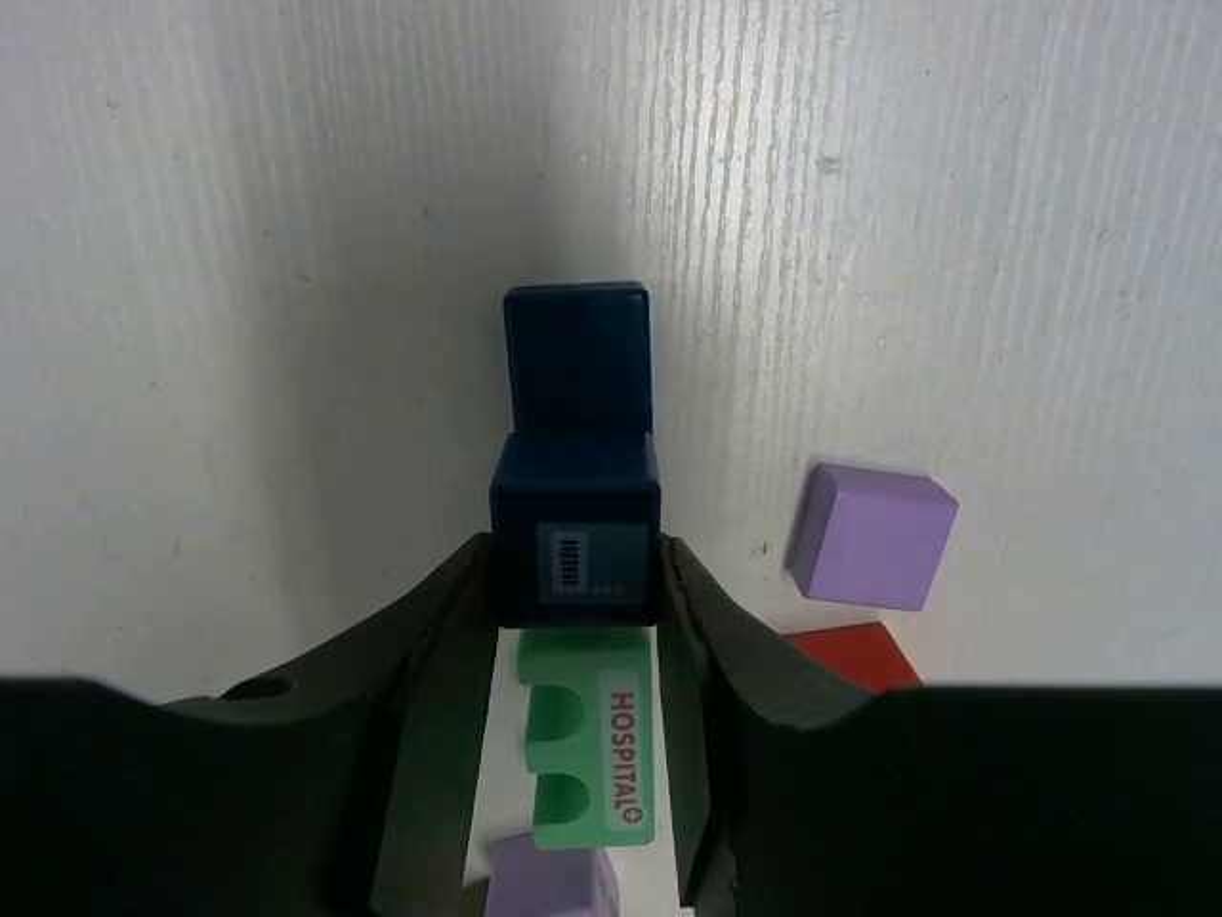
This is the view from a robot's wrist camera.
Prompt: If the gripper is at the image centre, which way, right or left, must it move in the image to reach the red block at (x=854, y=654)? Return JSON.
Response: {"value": "right"}

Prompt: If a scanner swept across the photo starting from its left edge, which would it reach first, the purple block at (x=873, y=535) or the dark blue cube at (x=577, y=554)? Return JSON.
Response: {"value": "the dark blue cube"}

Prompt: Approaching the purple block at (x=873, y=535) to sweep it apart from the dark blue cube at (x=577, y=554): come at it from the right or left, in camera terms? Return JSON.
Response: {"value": "left"}

